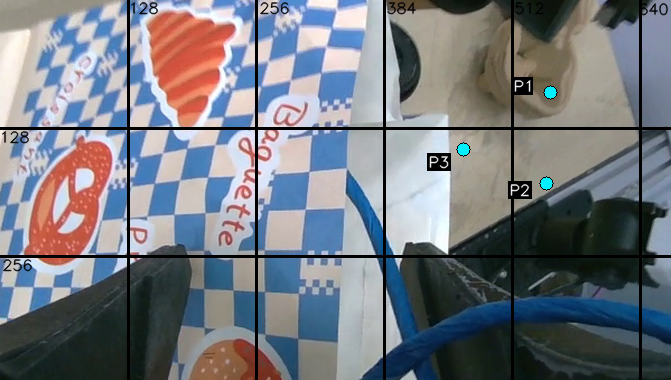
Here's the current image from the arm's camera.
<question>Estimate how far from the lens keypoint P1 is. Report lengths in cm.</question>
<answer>55.3 cm</answer>
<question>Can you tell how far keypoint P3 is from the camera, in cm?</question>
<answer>56.7 cm</answer>
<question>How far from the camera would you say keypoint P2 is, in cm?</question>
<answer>62.4 cm</answer>
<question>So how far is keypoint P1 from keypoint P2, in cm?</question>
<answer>12.7 cm</answer>
